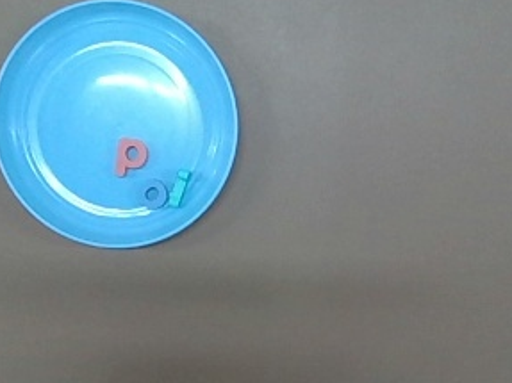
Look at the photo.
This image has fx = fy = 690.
The real width of the blue plate is roughly 20.0 cm.
Seen from the camera, the blue plate lies at a depth of 56.5 cm.
